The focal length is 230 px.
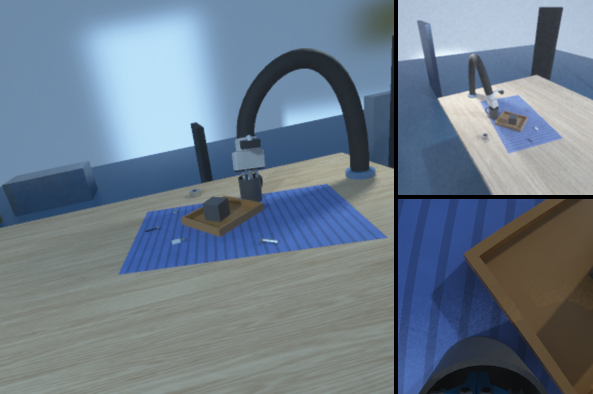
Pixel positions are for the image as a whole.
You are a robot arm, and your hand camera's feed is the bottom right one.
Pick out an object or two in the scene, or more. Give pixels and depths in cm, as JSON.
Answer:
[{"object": "tray", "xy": [568, 289], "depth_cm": 18.5}]

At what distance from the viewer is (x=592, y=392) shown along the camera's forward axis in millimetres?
179

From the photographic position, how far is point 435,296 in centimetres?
17.9

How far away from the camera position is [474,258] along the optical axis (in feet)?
0.526

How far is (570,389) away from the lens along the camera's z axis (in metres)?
0.162

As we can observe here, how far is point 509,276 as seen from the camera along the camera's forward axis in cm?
18.1

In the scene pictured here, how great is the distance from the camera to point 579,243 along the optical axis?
0.187 metres
